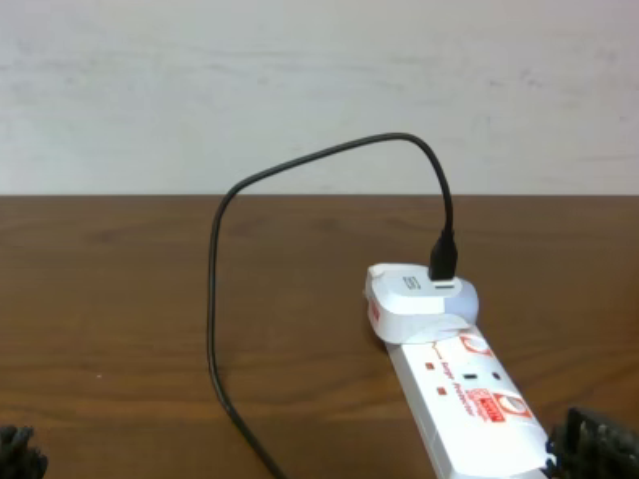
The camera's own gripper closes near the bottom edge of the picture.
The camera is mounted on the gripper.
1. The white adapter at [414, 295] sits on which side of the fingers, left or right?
right
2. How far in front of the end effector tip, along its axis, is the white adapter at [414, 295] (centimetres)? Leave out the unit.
23.1
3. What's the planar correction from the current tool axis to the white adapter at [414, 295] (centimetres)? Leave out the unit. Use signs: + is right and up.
8.6, -8.1
